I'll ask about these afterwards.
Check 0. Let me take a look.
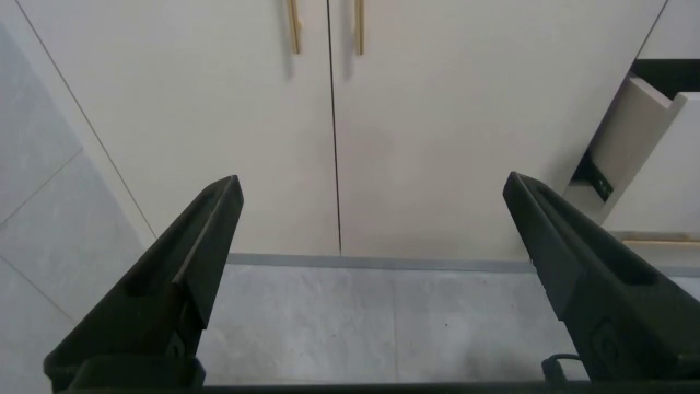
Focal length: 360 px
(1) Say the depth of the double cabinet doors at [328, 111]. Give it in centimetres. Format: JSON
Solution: {"answer_cm": 52.9}
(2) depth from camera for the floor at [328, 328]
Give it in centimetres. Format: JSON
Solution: {"answer_cm": 75.6}
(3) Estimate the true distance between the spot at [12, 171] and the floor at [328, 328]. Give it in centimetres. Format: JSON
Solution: {"answer_cm": 59.5}
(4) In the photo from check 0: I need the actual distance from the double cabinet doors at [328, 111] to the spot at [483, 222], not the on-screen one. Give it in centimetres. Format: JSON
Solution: {"answer_cm": 37.2}
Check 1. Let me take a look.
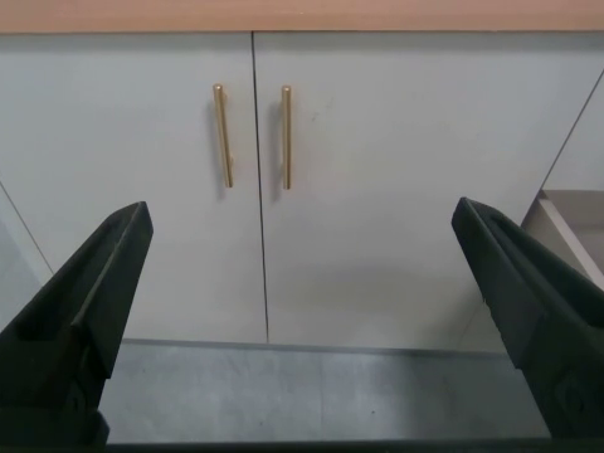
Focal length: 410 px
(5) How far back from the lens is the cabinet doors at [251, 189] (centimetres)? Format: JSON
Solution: {"answer_cm": 59.1}
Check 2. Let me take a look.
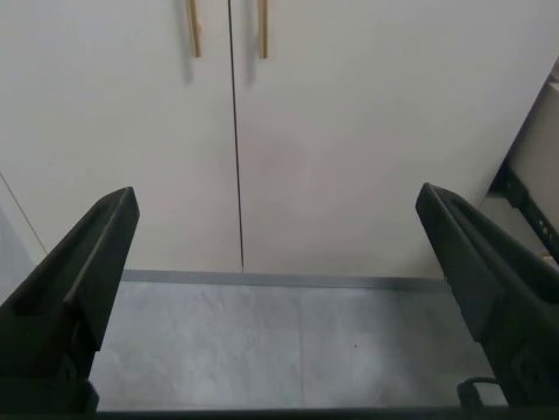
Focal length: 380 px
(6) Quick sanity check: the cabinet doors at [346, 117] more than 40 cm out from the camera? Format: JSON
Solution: {"answer": true}
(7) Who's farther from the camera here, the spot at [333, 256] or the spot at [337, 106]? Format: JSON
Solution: {"answer": "spot at [333, 256]"}
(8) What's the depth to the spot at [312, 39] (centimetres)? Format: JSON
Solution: {"answer_cm": 45.9}
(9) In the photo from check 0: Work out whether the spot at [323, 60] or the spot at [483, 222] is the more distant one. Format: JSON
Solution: {"answer": "spot at [483, 222]"}
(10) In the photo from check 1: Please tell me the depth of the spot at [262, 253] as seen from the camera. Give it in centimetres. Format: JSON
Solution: {"answer_cm": 68.4}
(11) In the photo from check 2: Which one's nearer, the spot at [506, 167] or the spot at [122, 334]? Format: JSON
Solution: {"answer": "spot at [506, 167]"}
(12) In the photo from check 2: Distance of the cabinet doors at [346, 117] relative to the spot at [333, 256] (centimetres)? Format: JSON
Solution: {"answer_cm": 29.5}
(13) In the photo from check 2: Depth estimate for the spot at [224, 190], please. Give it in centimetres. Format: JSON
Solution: {"answer_cm": 61.4}
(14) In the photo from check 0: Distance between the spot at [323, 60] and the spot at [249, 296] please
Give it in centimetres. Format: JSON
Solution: {"answer_cm": 55.9}
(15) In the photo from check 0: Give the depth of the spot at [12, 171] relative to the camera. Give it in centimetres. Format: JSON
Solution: {"answer_cm": 48.5}
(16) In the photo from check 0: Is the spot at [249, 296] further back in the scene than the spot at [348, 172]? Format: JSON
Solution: {"answer": true}
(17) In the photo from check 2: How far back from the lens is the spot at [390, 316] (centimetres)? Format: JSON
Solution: {"answer_cm": 82.0}
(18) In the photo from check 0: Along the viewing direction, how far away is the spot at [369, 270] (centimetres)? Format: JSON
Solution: {"answer_cm": 84.6}
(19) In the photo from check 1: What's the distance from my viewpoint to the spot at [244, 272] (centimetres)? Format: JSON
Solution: {"answer_cm": 71.6}
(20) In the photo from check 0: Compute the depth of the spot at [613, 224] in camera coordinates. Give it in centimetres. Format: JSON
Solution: {"answer_cm": 56.8}
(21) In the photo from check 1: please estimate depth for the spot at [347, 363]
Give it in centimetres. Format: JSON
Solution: {"answer_cm": 95.7}
